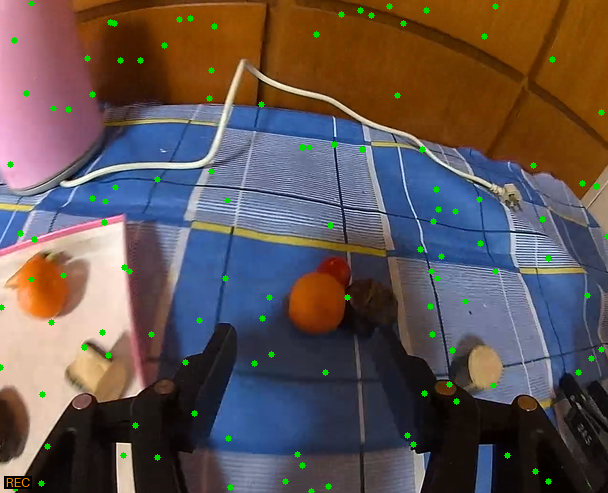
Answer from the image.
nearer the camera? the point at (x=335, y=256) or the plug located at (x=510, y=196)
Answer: point at (x=335, y=256)
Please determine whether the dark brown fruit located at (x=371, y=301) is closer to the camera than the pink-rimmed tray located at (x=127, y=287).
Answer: No.
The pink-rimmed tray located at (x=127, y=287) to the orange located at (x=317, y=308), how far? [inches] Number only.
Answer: 4.6
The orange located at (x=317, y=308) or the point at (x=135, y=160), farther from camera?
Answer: point at (x=135, y=160)
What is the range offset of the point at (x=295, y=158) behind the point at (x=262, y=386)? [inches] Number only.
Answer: 5.5
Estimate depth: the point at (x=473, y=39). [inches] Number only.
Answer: 10.8
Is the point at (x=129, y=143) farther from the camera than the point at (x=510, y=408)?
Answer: Yes.
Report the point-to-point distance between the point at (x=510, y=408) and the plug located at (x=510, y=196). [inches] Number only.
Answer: 14.5
